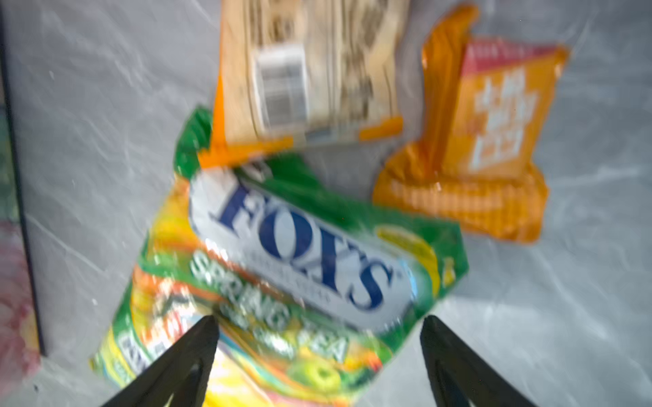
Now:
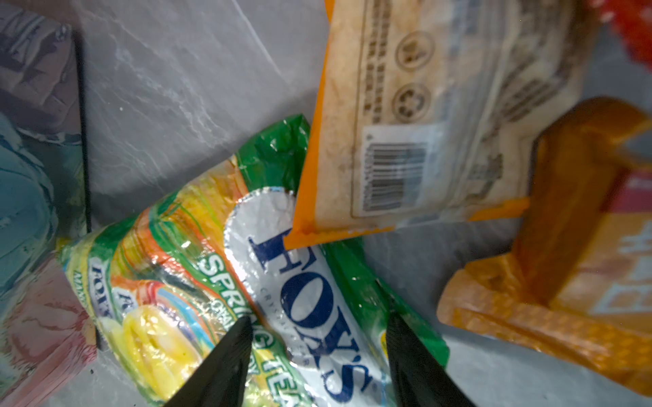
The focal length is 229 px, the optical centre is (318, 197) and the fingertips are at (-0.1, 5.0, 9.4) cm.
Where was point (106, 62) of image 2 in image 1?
[31, 28]
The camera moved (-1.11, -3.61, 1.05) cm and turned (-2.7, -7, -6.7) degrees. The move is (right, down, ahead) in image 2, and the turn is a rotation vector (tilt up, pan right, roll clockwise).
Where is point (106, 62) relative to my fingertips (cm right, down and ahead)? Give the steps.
Same point in image 1: (31, 28)
Lens distortion: small
Without the rotation = (31, 28) rotated by (2.7, 7, 6.7) degrees = (104, 5)
Parallax in y = 5 − 62 = -57 px
Pixels from centre = 5 − 197 = -192 px
Depth = (focal length × move down − pixels from centre × move ahead) ÷ parallax = (229 × (-3.61) − (-192) × 1.05) ÷ (-57) = (-826.69 − (-201.6)) ÷ (-57) = -625.09 ÷ (-57) = 11.0 cm
Right of the camera ≈ -10.2 cm
Down from the camera ≈ -6.1 cm
From the fingertips = (right, down, depth) − fingertips = (-10.2, -6.1, 11.0) − (-0.1, 5.0, 9.4) = (-10.1, -11.1, 1.6) cm
Between the fingers? no
